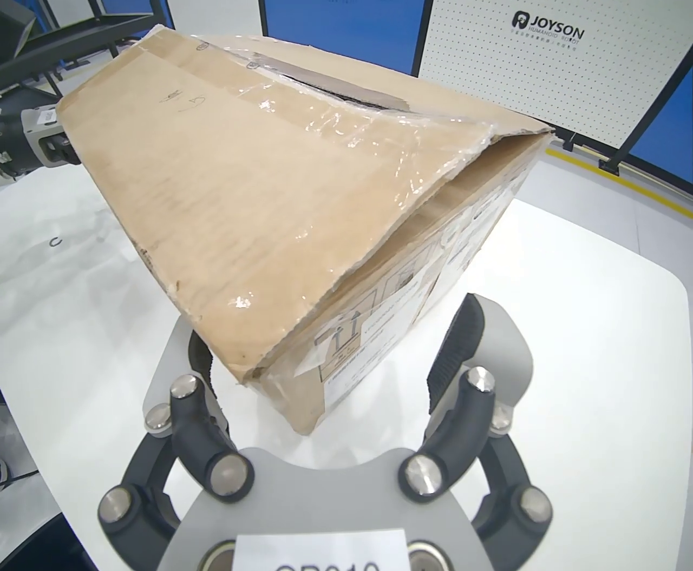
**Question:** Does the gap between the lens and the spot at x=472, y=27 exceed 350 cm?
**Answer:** No

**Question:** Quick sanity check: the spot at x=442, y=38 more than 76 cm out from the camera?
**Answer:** Yes

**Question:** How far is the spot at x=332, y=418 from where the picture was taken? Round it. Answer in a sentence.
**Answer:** The photo places the spot at x=332, y=418 at a depth of 22 cm.

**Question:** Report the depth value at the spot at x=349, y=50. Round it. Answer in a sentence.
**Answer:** Seen from the camera, the spot at x=349, y=50 lies at a depth of 204 cm.

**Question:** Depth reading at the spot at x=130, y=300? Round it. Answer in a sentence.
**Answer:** The spot at x=130, y=300 has a depth from the camera of 29 cm.

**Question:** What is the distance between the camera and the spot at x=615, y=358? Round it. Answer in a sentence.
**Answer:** From the viewpoint of this photo, the spot at x=615, y=358 is 25 cm away.

